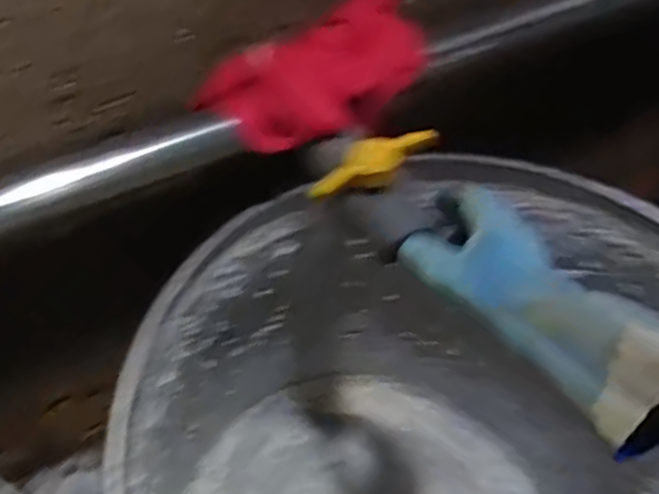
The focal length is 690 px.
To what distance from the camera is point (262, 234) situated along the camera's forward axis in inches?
35.05

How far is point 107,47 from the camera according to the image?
2.228ft

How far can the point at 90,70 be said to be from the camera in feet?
2.25

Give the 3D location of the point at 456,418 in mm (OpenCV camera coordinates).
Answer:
(250, 352, 1469)

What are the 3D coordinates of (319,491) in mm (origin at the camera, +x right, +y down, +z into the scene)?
(-26, 497, 1402)

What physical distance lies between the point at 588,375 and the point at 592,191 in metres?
0.44

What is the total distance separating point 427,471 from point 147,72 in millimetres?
1064

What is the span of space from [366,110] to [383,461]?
91.1 centimetres

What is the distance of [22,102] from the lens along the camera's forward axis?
2.228 ft

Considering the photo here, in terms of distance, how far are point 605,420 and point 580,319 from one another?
0.08 m

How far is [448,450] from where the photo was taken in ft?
4.87

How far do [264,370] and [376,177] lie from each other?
65.0 cm

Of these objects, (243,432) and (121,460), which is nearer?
(121,460)

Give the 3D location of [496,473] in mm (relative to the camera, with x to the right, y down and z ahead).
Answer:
(329, 462, 1466)

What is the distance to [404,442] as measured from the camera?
4.861 ft

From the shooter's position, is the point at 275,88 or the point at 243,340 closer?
the point at 275,88

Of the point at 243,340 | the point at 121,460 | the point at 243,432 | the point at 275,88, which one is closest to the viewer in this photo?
the point at 121,460

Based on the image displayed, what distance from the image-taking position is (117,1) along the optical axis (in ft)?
2.13

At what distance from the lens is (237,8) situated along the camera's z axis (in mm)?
724

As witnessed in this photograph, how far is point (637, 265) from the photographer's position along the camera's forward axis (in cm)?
98.8

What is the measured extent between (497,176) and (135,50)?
1.698 ft

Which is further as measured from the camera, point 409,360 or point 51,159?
point 409,360

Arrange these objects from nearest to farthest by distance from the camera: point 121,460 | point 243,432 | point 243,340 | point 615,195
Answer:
point 121,460
point 615,195
point 243,340
point 243,432
